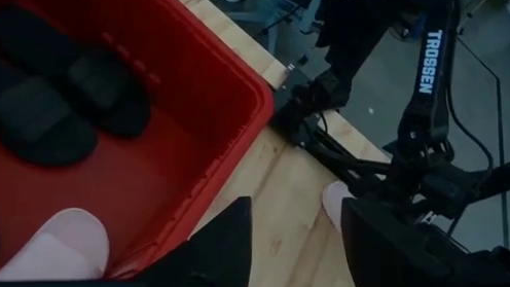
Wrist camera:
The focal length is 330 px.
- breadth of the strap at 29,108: 7.9 centimetres
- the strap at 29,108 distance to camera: 43.7 centimetres
